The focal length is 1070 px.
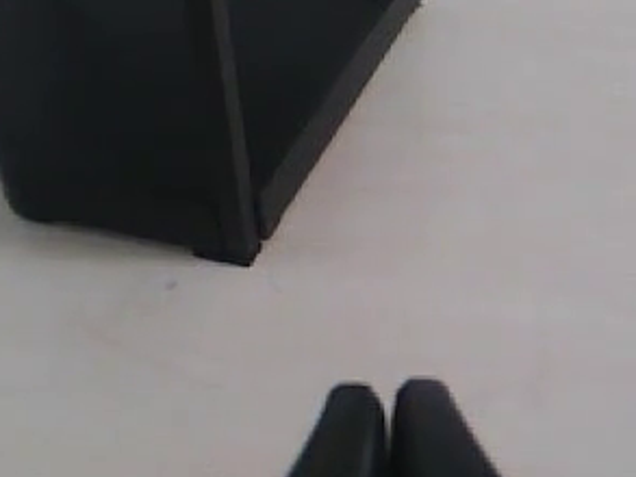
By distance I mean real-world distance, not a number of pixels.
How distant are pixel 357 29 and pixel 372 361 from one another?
19.9cm

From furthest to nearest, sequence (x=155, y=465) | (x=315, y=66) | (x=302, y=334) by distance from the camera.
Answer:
(x=315, y=66) → (x=302, y=334) → (x=155, y=465)

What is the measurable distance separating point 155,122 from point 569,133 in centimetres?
18.1

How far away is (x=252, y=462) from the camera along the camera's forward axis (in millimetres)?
339

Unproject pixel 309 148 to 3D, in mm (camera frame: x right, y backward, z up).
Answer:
(-4, -447, 38)

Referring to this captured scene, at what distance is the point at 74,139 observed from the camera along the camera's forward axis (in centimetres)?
46.0

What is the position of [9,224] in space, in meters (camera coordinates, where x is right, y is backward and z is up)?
(-0.124, -0.444, 0.006)

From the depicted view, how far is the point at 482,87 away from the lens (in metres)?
0.495

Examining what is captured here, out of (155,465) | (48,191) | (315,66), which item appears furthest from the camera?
(315,66)

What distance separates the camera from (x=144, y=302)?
1.314ft

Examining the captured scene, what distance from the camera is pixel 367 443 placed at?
0.330 ft

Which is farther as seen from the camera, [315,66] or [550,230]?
[315,66]

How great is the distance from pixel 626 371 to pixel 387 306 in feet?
0.284

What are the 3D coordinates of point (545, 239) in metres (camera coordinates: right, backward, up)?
(0.088, -0.409, -0.001)

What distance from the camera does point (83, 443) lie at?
352 mm

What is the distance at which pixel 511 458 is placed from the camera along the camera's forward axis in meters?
0.331

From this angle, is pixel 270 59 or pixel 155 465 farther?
pixel 270 59

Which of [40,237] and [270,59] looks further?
[270,59]

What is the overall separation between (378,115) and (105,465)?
0.210 meters

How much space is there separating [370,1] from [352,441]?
0.455m

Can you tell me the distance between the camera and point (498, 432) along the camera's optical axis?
339 mm

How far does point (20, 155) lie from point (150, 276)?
87 mm

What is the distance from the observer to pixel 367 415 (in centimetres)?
10.7
